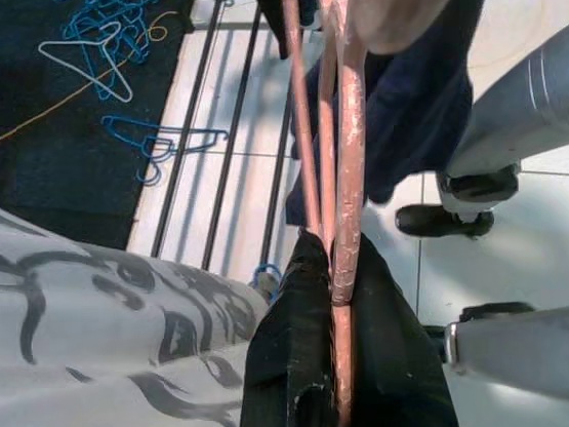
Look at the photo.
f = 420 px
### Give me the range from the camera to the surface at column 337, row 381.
The surface at column 337, row 381 sits about 6.6cm away.

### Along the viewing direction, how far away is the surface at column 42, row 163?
Roughly 98.3cm from the viewpoint.

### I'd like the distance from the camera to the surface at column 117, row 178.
Looks like 95.5cm.

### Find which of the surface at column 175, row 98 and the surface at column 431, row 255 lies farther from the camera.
The surface at column 175, row 98 is further away.

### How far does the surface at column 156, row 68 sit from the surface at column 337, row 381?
The distance is about 112.4cm.

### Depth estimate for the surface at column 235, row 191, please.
The surface at column 235, row 191 sits about 93.3cm away.

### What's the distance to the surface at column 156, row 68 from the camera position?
105.8cm, roughly.

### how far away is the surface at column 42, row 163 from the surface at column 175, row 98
About 35.6cm.

